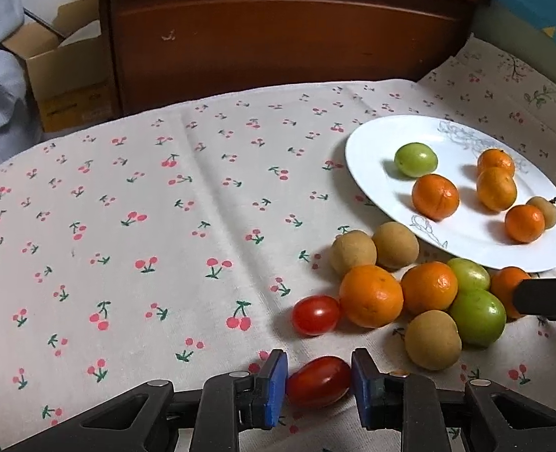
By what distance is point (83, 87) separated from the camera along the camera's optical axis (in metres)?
0.47

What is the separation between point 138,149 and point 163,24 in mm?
156

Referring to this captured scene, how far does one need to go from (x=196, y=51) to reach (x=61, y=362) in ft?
1.11

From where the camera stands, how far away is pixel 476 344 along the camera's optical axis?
6.44 inches

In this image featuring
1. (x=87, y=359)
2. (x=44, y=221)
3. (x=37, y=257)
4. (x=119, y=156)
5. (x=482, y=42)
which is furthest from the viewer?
(x=482, y=42)

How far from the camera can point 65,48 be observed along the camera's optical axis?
1.380 feet

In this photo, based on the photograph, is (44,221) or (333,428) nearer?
(333,428)

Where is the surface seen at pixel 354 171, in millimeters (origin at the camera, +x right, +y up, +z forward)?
(53, 39, 259)

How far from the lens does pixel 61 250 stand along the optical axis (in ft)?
0.70

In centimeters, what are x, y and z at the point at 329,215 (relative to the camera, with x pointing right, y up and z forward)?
(3.4, 0.7, 24.6)

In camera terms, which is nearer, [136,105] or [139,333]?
[139,333]

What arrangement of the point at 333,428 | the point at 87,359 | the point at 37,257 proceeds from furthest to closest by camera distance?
the point at 37,257 → the point at 87,359 → the point at 333,428

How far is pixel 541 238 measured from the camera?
8.92 inches

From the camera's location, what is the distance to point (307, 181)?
27.2cm

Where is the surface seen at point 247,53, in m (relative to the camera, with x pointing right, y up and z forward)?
(-0.039, 0.196, 0.392)

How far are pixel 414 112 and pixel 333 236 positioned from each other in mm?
236

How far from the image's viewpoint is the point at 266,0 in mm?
352

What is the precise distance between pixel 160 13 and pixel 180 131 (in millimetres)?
145

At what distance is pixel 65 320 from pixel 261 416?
13.7 centimetres

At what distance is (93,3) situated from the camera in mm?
595

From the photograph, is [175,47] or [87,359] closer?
[87,359]

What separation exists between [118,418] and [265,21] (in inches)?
15.72

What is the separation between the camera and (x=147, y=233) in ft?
0.74
